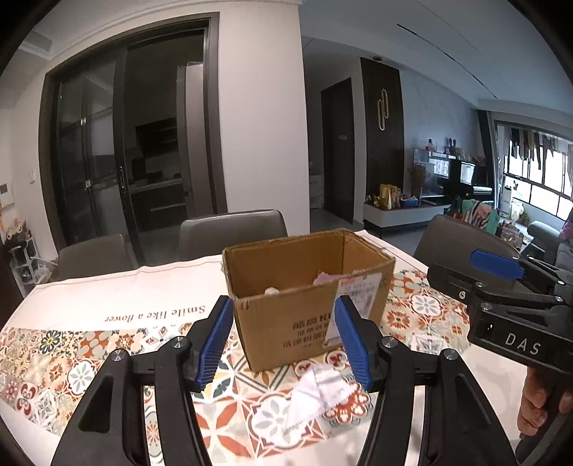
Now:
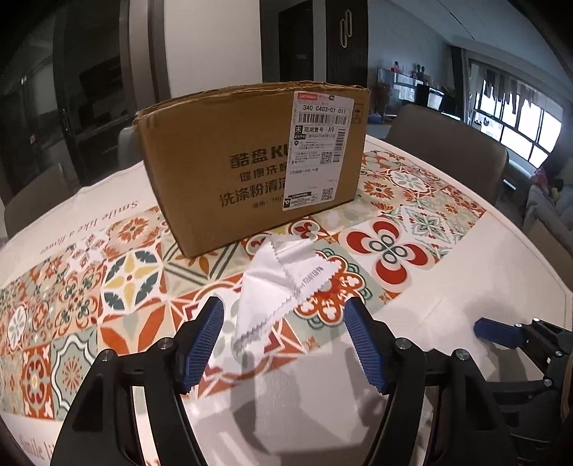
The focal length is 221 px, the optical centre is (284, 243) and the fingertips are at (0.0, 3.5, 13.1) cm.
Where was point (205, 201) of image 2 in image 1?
[273, 345]
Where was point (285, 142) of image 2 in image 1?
[329, 311]
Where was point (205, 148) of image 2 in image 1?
[277, 320]
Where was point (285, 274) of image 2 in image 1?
[319, 393]
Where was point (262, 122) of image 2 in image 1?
[316, 303]
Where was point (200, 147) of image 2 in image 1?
[274, 320]
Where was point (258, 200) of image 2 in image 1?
[307, 343]
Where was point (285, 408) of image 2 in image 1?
out of view
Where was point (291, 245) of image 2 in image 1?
[326, 373]
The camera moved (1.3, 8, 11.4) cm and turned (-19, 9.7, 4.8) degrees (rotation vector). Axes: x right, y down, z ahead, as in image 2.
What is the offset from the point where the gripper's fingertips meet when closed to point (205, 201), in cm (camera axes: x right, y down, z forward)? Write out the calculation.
In image 1: (273, 345)
Lens distortion: too large to triangulate
Depth by eye ≈ 18.2 cm
Right of the camera ≈ -6.8 cm
Down from the camera ≈ -3.7 cm
From the fingertips = (right, down, depth) - fingertips = (-6.8, -3.7, 18.2) - (0.0, 3.5, 13.1) = (-6.8, -7.2, 5.1) cm
If I closed now, would that point be between the fingertips? no
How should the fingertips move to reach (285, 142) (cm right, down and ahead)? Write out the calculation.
In image 1: (329, 311)
Lens distortion: too large to triangulate
Depth by eye ≈ 18.1 cm
Right of the camera ≈ 0.1 cm
Down from the camera ≈ -9.0 cm
From the fingertips = (right, down, depth) - fingertips = (0.1, -9.0, 18.1) - (0.0, 3.5, 13.1) = (0.1, -12.5, 5.0) cm
If I closed now, would that point be between the fingertips? no
